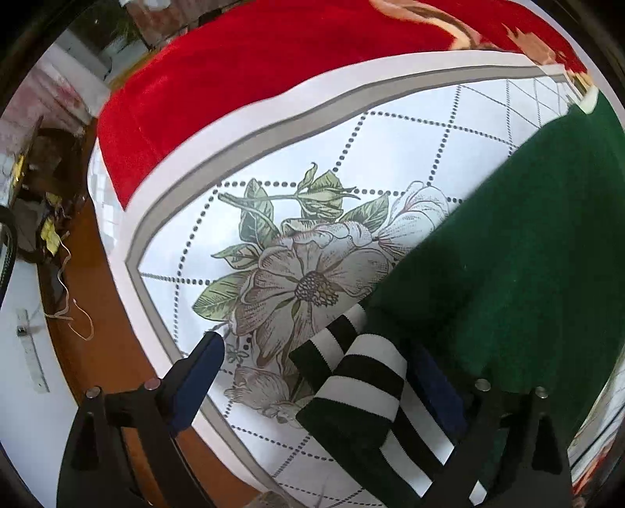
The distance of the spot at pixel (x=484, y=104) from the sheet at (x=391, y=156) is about 11 centimeters.
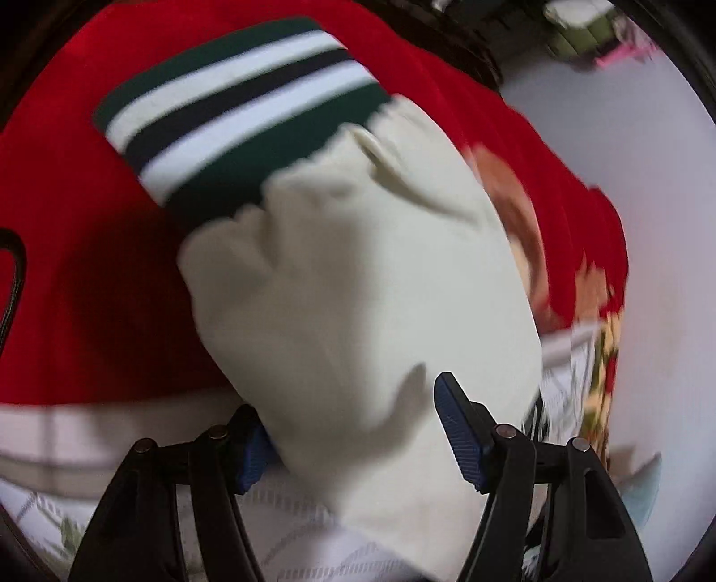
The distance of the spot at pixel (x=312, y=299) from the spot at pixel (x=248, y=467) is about 6 centimeters.
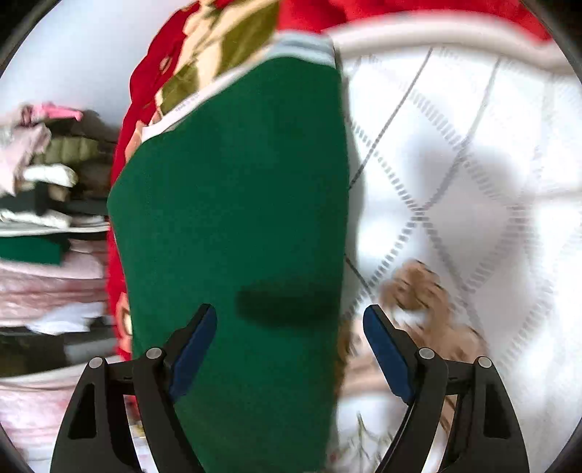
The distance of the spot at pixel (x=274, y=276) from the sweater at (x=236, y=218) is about 4 centimeters.
